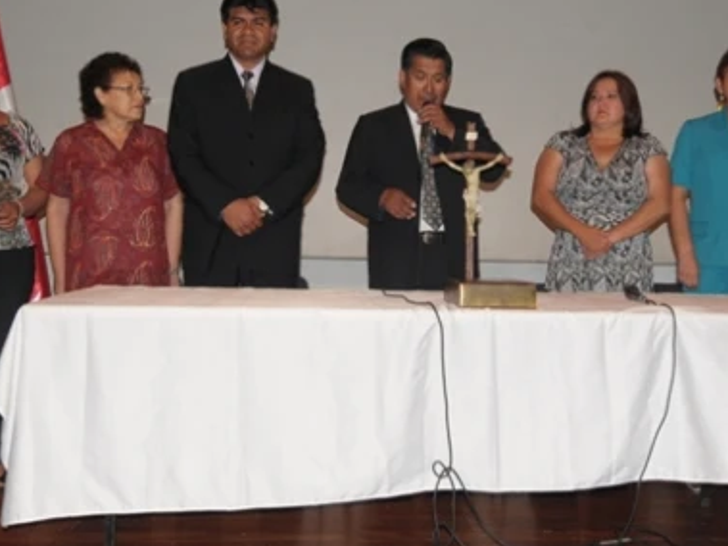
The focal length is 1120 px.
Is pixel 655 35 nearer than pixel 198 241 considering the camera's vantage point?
No

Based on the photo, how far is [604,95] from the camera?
3.71 meters

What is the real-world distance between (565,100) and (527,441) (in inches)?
128

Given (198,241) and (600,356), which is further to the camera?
(198,241)

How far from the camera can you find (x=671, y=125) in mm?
5893

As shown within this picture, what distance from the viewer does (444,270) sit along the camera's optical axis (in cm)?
399

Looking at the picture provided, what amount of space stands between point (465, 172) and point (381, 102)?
9.23ft

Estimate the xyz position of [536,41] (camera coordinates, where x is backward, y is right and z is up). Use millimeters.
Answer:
(-5815, 905, 1211)

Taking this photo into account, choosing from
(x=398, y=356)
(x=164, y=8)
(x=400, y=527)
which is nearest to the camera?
(x=398, y=356)

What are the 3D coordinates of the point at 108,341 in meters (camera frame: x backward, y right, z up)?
(-2.85, -0.64, -0.17)

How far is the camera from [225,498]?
9.52 ft

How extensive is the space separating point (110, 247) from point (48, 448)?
1.09 meters

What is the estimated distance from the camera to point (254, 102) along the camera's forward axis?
13.3 ft

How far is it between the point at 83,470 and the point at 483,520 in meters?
1.34

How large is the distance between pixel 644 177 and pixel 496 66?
88.0 inches

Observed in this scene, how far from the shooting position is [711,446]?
300 centimetres

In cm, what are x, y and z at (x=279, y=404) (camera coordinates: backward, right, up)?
(-289, -21, -33)

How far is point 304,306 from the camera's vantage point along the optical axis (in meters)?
2.93

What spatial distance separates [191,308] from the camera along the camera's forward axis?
2870 mm

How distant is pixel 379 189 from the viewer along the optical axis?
408 cm

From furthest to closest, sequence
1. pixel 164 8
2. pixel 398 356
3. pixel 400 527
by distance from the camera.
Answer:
1. pixel 164 8
2. pixel 400 527
3. pixel 398 356

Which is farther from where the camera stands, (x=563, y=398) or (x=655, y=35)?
(x=655, y=35)

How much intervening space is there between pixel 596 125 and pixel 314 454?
5.19 ft
